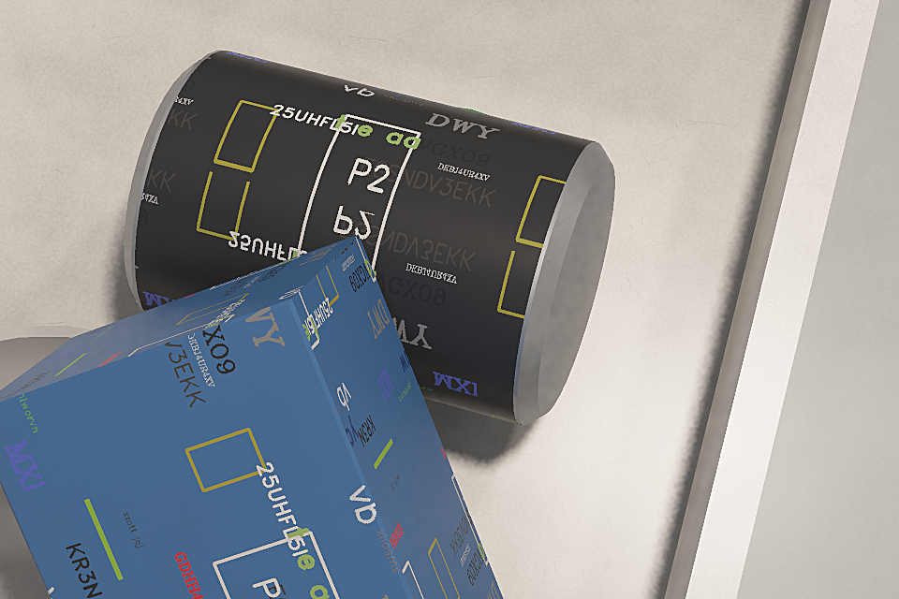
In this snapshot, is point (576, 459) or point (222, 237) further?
point (576, 459)

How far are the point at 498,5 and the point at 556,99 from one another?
33 millimetres

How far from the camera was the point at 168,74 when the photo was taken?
60.3 cm

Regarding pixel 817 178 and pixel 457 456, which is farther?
pixel 457 456

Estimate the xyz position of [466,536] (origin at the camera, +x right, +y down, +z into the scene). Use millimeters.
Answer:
(4, 57, 497)

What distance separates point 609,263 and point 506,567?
9.1cm

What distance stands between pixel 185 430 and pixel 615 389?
0.18 metres

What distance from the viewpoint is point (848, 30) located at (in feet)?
1.72

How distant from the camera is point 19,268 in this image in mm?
594

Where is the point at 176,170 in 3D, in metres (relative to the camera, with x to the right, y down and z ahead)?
(-0.067, -0.032, 0.508)

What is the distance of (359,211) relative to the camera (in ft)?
1.63

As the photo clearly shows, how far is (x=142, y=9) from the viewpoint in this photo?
0.61m

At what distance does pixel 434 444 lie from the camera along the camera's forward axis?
49.7cm

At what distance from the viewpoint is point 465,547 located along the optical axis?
0.49m

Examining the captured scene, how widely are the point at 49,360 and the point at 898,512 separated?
0.24 metres

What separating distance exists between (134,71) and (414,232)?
0.15 meters

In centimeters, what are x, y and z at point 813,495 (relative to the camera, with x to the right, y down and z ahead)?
(10.2, 5.5, 58.1)

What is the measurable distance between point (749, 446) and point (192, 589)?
5.71 inches

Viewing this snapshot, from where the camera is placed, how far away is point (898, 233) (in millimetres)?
593

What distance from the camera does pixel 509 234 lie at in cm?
49.1

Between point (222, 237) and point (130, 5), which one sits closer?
point (222, 237)
